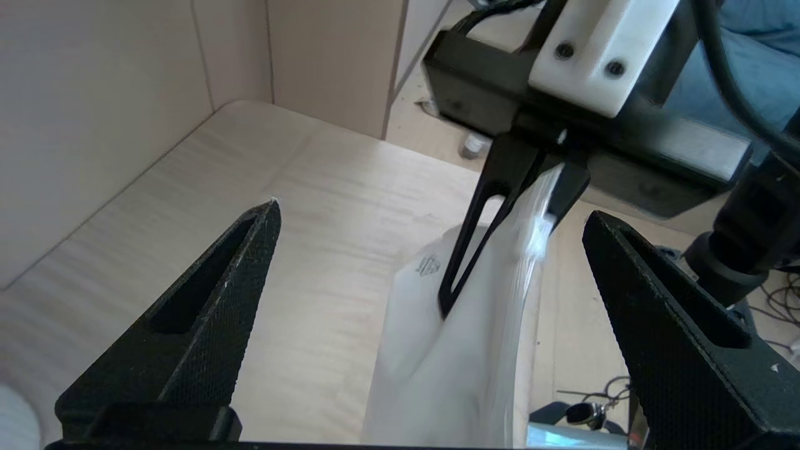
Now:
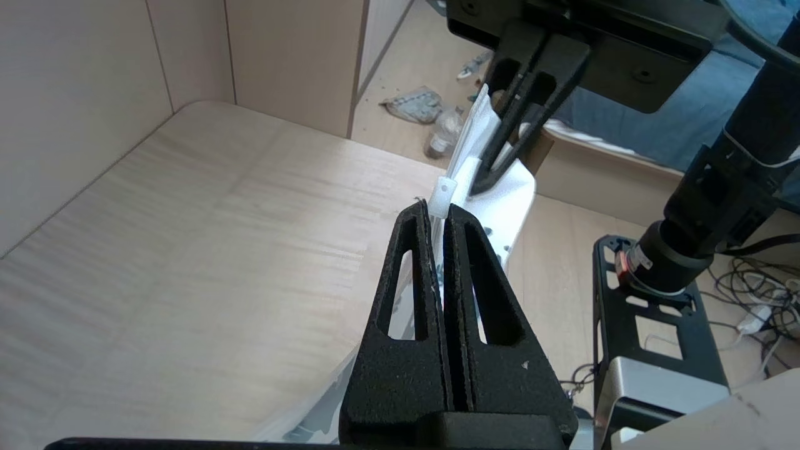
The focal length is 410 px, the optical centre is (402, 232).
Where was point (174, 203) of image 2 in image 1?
[211, 201]
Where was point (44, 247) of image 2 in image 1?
[90, 240]
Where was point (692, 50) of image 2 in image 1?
moved
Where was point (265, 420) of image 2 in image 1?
[291, 422]
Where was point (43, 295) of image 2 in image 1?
[88, 286]
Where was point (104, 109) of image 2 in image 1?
[149, 108]
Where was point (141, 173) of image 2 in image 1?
[181, 170]
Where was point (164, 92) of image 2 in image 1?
[205, 91]
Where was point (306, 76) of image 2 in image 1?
[343, 77]
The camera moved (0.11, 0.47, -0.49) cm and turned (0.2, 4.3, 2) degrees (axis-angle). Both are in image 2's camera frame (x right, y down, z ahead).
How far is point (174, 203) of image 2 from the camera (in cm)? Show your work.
Match in image 1: (211, 201)
Lens distortion: small
With the camera's turn undone = (211, 201) rotated by (-0.2, -4.3, -2) degrees = (171, 209)
Shift in y = 209 − 203 = 6 px, too small to triangulate
Estimated depth ≈ 32.7 cm
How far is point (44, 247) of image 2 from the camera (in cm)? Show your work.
Match in image 1: (90, 240)
Lens distortion: small
With the camera's turn undone = (90, 240) rotated by (-0.2, -4.3, -2) degrees = (39, 254)
Shift in y = 254 − 247 = 7 px, too small to triangulate
Estimated depth ≈ 27.9 cm
